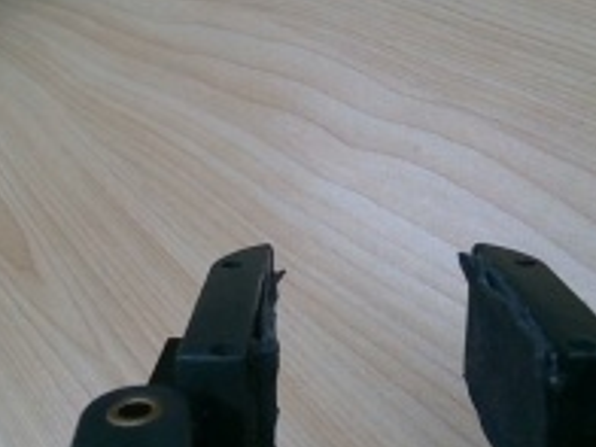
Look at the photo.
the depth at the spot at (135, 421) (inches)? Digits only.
2.7

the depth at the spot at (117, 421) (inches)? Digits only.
2.7

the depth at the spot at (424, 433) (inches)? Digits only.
6.5

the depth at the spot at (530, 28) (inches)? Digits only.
9.3

